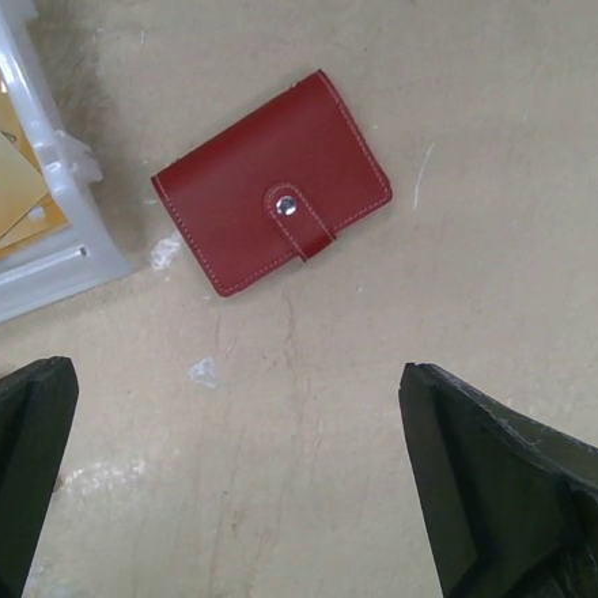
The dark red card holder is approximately 103 mm in width.
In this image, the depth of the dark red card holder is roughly 294 mm.
